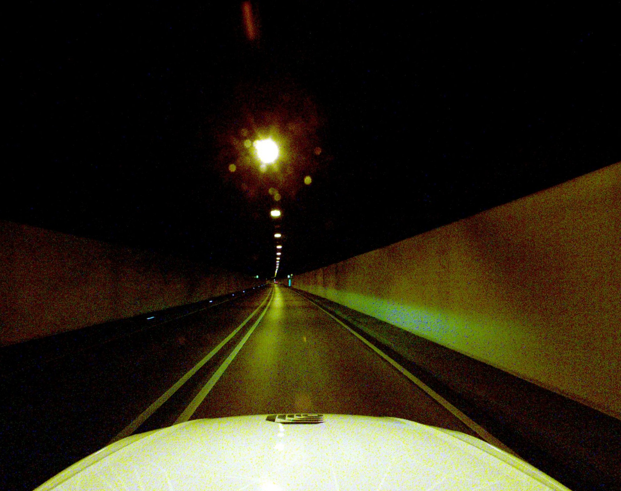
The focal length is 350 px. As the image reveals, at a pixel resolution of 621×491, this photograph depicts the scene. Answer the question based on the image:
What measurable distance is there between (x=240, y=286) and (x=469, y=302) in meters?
48.3

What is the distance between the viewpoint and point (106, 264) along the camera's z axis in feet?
37.8

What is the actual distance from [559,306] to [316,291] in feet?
106

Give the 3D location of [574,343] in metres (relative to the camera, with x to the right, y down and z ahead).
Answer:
(3.07, 1.15, 4.22)

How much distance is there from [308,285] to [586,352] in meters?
41.4

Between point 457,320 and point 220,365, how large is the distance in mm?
4712

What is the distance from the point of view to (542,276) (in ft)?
16.0

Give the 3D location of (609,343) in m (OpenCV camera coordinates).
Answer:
(3.10, 1.02, 3.78)

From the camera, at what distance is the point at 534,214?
201 inches

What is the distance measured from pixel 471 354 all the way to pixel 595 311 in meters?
2.74

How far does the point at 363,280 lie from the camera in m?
15.7

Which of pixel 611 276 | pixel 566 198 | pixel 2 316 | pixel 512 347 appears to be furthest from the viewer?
pixel 2 316

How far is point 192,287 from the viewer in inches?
889

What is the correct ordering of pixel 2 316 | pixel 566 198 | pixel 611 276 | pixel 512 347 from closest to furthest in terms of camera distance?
1. pixel 611 276
2. pixel 566 198
3. pixel 512 347
4. pixel 2 316

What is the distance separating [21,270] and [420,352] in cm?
891

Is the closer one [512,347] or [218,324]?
[512,347]

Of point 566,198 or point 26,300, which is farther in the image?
point 26,300

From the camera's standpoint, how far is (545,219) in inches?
192

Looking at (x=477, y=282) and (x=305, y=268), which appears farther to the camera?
(x=305, y=268)

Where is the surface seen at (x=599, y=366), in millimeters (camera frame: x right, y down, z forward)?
(3076, 1293, 3843)

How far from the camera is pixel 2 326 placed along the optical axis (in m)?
7.02

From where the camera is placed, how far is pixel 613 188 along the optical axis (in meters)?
3.95

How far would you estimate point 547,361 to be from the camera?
459 centimetres
